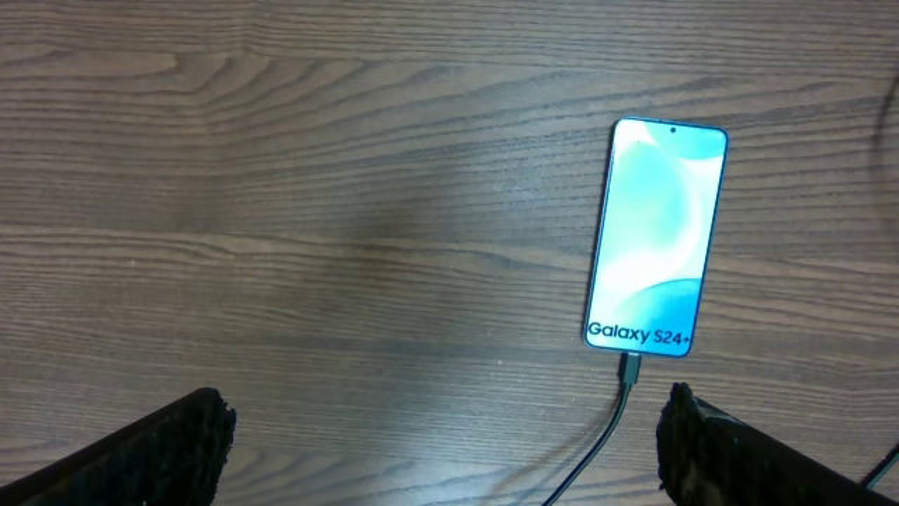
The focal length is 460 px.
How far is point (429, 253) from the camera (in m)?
0.32
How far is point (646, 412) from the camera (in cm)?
33.0
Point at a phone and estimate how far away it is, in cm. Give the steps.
Location: (669, 155)
Opposite edges: (638, 352), (673, 122)
Span in pixels = √((673 − 638)² + (352 − 122)²) = 233 px
Real span ≈ 15.7 cm
Distance = focal length × real span ÷ span in pixels = 460 × 15.7 ÷ 233 = 31.0 cm
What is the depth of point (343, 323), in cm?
32.8
